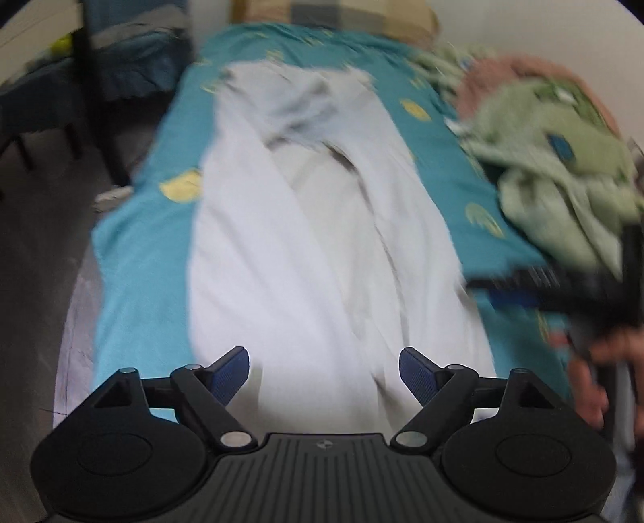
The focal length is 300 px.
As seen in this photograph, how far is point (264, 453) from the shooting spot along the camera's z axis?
5.5 cm

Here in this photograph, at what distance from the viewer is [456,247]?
35.5 centimetres

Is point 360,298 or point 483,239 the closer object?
point 360,298

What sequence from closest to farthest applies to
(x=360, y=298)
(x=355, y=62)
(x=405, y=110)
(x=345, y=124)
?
1. (x=360, y=298)
2. (x=345, y=124)
3. (x=405, y=110)
4. (x=355, y=62)

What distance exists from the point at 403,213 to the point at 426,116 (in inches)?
14.12

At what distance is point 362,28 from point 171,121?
78.4 cm

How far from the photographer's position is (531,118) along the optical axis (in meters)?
0.414

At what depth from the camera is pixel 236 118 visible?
399 mm

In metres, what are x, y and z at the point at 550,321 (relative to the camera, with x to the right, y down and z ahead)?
(0.311, 0.056, 0.327)

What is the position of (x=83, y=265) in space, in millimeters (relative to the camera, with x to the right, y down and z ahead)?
(-712, -45, 668)

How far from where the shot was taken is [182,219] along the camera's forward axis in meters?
0.308

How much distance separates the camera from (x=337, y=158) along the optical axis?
1.219 feet

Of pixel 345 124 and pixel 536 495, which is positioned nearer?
pixel 536 495

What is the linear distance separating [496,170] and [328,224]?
0.426 metres

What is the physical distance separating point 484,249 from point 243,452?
1.303ft

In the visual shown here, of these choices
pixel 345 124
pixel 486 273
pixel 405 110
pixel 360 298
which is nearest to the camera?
pixel 360 298

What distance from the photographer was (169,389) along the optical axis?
87 millimetres

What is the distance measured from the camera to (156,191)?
32.4 centimetres

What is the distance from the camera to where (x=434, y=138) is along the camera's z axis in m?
0.490

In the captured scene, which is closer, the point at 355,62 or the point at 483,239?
the point at 483,239

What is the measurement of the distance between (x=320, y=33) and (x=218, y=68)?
0.404 meters

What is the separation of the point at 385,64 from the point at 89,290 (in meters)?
1.038

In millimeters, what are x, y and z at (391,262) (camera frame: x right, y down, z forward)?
(68, -18, 302)
